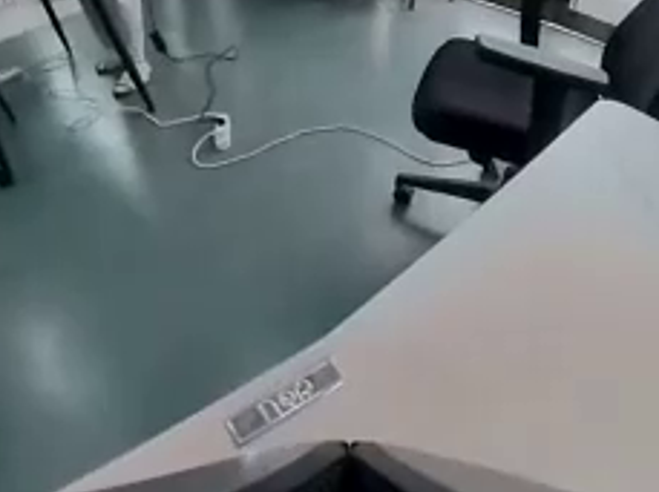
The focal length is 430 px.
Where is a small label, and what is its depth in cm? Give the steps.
Pixel: (289, 401)
Opposite edges: (232, 434), (334, 369)
Size in the image = √((334 - 232)² + (434 - 369)²) = 121 px
Actual size ≈ 5.1 cm
Distance = focal length · actual size / size in the image = 430 · 5.1 / 121 = 18.1 cm
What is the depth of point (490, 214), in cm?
25.9
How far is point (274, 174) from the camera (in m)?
1.487
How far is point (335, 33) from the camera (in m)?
2.368
